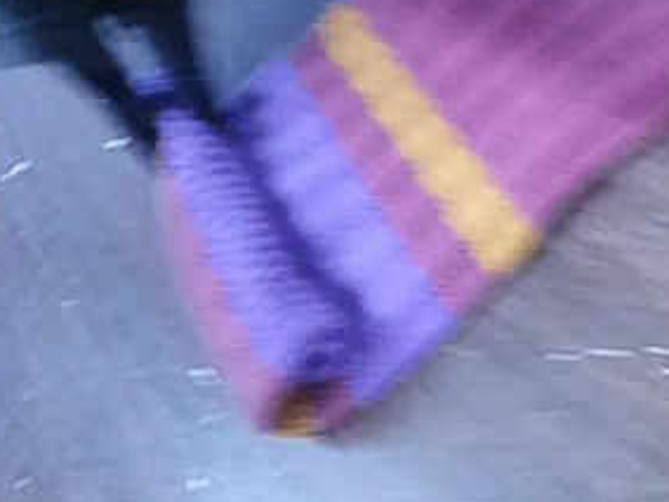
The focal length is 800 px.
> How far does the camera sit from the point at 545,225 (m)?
The point at 545,225 sits about 0.142 m away.
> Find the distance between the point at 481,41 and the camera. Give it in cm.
I'd say 15.8 cm.
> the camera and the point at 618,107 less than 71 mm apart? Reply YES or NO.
NO.
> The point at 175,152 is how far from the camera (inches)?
Close to 6.7 in.
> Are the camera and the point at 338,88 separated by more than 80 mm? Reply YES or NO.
YES.
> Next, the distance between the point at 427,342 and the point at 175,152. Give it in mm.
Best guess: 69 mm.
